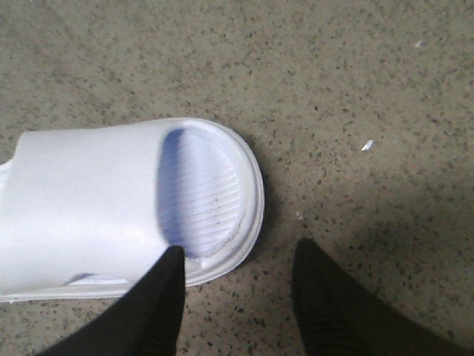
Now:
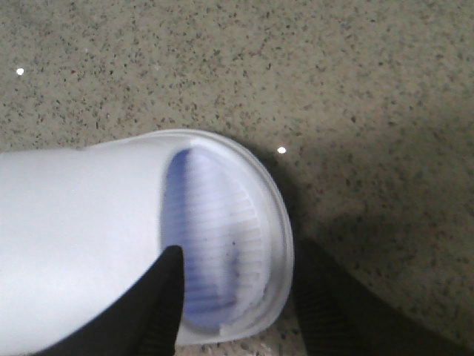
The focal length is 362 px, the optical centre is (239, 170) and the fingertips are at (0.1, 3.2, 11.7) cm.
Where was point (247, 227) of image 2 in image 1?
[227, 185]
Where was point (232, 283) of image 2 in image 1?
[213, 228]
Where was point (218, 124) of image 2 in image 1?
[207, 116]
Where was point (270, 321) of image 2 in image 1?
[244, 255]
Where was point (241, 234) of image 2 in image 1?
[222, 192]
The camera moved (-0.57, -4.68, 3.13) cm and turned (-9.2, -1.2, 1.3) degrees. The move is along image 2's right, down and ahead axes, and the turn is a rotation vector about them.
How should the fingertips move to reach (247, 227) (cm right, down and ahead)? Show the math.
In image 1: (227, 185)
Lens distortion: small
Without the rotation = (227, 185) rotated by (9.2, 1.2, -1.3) degrees = (234, 127)
Shift in y = 127 − 227 = -100 px
Pixels from centre = 127 − 170 = -43 px
Depth = (focal length × move down − pixels from centre × move ahead) ÷ shift = (362 × (-4.68) − (-43) × 3.13) ÷ (-100) = (-1694.16 − (-134.59)) ÷ (-100) = -1559.57 ÷ (-100) = 15.6 cm
Right of the camera = (x − centre x) × depth ÷ focal length = (247 − 239) × 15.6 ÷ 362 = 0.3 cm
Down from the camera = (y − centre y) × depth ÷ focal length = (227 − 170) × 15.6 ÷ 362 = 2.5 cm
From the fingertips = (right, down, depth) − fingertips = (0.3, 2.5, 15.6) − (0.1, 3.2, 11.7) = (0.2, -0.7, 3.9) cm
Is that point where the fingertips would close? no
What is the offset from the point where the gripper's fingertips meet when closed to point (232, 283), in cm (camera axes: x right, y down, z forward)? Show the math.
In image 1: (213, 228)
Lens distortion: small
Without the rotation = (213, 228) rotated by (9.2, 1.2, -1.3) degrees = (222, 170)
Shift in y = 170 − 283 = -113 px
Pixels from centre = 170 − 170 = 0 px
Depth = (focal length × move down − pixels from centre × move ahead) ÷ shift = (362 × (-4.68) − 0 × 3.13) ÷ (-113) = (-1694.16 − 0) ÷ (-113) = -1694.16 ÷ (-113) = 15.0 cm
Right of the camera = (x − centre x) × depth ÷ focal length = (232 − 239) × 15.0 ÷ 362 = -0.3 cm
Down from the camera = (y − centre y) × depth ÷ focal length = (283 − 170) × 15.0 ÷ 362 = 4.7 cm
From the fingertips = (right, down, depth) − fingertips = (-0.3, 4.7, 15.0) − (0.1, 3.2, 11.7) = (-0.4, 1.5, 3.3) cm
Is that point where the fingertips would close? no
